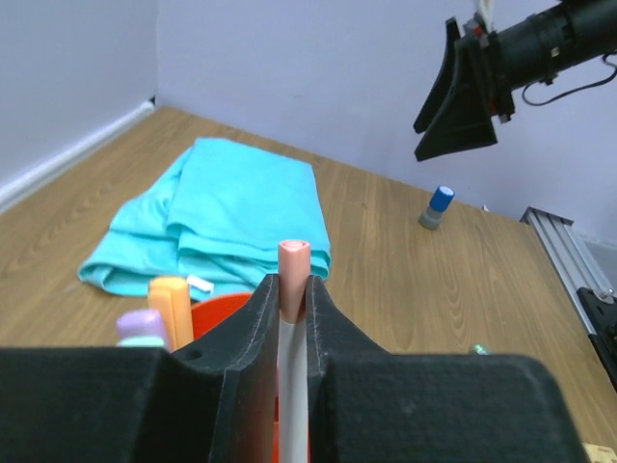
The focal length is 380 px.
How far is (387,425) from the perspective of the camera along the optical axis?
30 mm

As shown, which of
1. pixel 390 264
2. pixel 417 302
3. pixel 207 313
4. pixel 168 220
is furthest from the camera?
pixel 390 264

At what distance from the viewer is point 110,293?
35.3 centimetres

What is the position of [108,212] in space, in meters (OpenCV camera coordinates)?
(-0.234, -0.027, 0.434)

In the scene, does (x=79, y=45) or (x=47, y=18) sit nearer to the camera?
(x=47, y=18)

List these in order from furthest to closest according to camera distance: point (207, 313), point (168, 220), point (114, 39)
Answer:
point (114, 39)
point (168, 220)
point (207, 313)

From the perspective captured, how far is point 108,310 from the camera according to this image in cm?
34.0

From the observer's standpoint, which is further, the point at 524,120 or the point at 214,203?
the point at 524,120

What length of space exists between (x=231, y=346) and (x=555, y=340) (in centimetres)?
51.5

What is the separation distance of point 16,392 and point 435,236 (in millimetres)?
584

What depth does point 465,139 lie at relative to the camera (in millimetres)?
374

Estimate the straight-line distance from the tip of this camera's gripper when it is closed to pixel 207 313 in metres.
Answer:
0.135

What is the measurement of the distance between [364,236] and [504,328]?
0.685 ft

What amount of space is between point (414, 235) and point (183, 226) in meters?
0.330

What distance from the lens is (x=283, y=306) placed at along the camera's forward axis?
0.136 m

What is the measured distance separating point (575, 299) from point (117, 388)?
25.70 inches

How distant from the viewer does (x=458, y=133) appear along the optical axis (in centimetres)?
37.3

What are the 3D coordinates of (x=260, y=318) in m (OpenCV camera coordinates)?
(-0.013, 0.021, 0.098)

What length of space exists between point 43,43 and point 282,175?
31.9 cm

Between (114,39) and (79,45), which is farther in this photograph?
(114,39)

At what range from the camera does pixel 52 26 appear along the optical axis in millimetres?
429

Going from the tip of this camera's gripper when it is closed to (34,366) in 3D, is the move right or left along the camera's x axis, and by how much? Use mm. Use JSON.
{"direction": "left", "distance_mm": 18}

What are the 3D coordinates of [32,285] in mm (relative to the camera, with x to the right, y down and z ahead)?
(-252, 45, 338)

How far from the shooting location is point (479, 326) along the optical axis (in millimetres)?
450

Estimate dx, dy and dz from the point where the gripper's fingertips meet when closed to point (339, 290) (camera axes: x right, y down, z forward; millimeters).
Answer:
(39, 44, 286)

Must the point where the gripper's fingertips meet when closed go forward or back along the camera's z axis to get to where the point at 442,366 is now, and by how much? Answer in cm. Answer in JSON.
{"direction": "back", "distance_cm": 11.6}

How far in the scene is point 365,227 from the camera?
545mm
